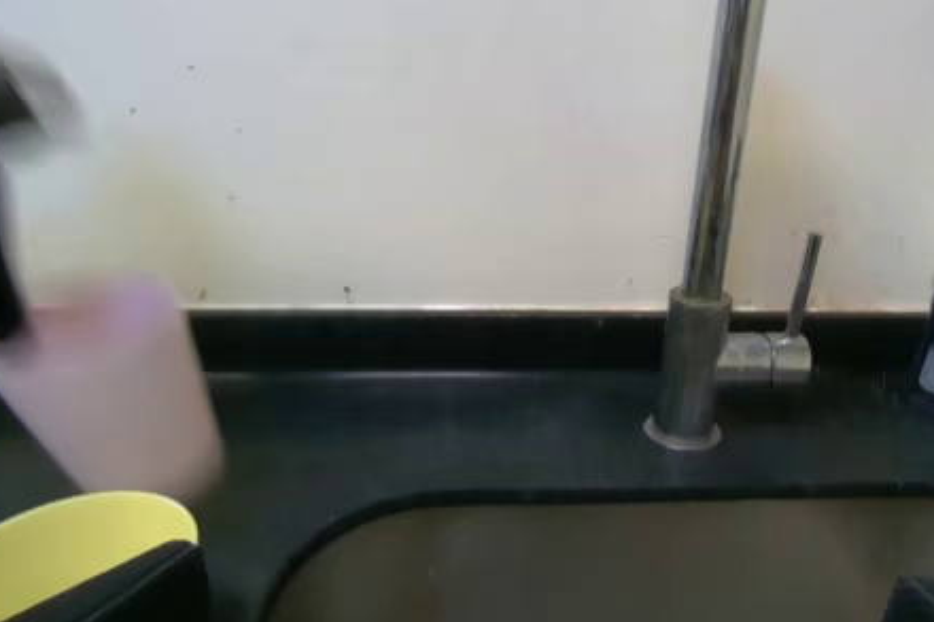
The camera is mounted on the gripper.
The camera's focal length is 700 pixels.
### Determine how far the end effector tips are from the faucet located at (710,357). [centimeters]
27.6 cm

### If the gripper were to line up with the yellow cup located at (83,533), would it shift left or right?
Left

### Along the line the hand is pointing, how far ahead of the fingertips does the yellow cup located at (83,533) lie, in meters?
0.093 m

